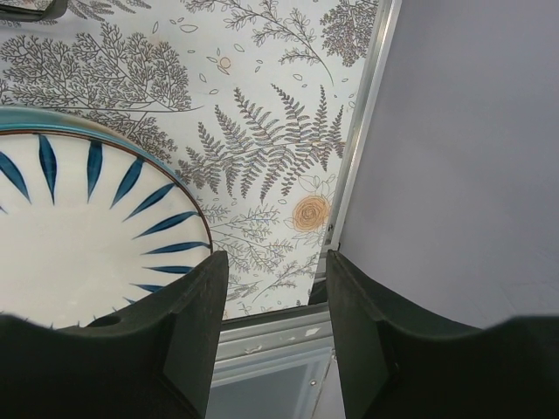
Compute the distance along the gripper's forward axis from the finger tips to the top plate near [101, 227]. 6.3 cm.
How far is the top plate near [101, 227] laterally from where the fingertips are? Left: 12.3 cm.
